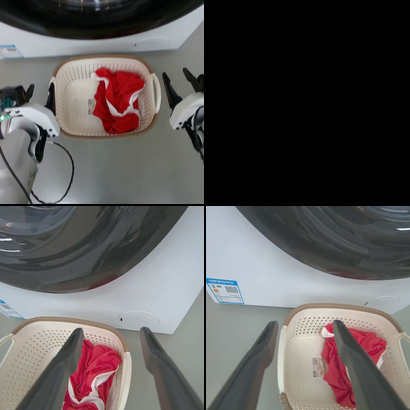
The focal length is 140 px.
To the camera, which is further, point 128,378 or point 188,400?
point 128,378

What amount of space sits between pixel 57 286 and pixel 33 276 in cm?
4.8

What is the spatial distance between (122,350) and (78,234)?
22.9 centimetres

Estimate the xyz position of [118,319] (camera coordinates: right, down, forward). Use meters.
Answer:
(0.047, 0.032, 0.391)

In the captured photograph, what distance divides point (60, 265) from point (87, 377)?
23.4 cm

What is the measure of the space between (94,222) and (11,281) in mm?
224

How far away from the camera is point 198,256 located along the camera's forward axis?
0.620ft

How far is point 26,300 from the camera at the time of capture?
41.3cm

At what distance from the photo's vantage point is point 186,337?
39.2 centimetres

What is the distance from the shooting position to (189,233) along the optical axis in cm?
16.8

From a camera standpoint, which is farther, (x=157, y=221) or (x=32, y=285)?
(x=32, y=285)

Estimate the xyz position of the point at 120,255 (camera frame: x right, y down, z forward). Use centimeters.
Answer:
(2.4, -6.8, 18.3)

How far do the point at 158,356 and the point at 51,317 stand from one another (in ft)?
1.09

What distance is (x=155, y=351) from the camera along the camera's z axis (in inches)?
3.09

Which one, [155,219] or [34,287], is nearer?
[155,219]

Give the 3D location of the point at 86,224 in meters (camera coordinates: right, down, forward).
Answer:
(-0.019, -0.100, 0.167)

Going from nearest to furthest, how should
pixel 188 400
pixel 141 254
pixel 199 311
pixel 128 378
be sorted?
pixel 188 400
pixel 141 254
pixel 128 378
pixel 199 311

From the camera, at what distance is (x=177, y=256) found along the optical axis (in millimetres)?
197

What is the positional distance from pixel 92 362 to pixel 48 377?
0.27m

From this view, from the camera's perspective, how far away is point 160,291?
0.873 feet

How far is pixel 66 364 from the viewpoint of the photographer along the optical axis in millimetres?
74

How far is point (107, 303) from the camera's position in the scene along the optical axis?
1.108 ft

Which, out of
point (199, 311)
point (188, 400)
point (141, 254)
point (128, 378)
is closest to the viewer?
point (188, 400)
